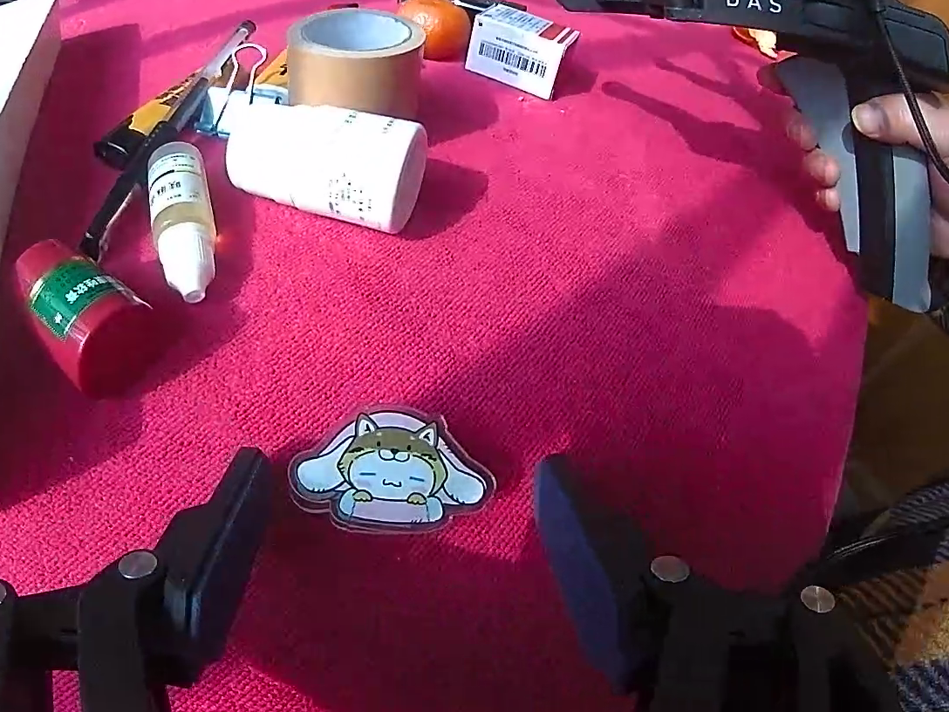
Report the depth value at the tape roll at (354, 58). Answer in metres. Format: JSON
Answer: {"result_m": 0.157}
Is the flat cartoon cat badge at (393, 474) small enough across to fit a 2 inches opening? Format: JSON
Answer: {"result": true}
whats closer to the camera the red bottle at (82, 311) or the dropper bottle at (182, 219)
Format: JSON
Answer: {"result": "red bottle"}
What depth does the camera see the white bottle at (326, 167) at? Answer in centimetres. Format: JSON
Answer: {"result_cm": 15.0}
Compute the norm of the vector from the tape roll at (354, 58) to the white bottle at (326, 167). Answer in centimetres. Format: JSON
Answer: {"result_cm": 4.2}
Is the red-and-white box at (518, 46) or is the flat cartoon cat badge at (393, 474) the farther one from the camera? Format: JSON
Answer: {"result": "red-and-white box"}
